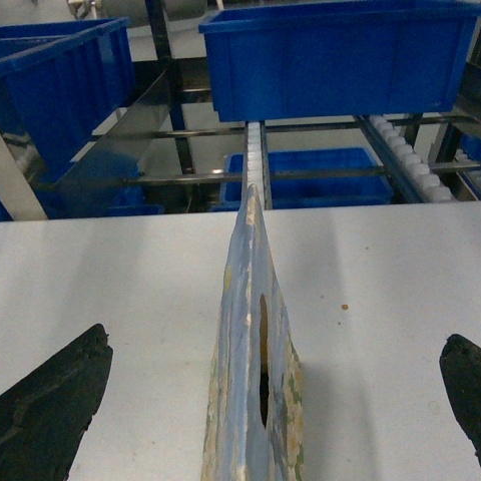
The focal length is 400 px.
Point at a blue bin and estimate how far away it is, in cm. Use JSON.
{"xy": [375, 70], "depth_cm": 67.8}
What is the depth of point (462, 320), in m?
0.279
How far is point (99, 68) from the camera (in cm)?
76.6
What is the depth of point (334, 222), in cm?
35.4
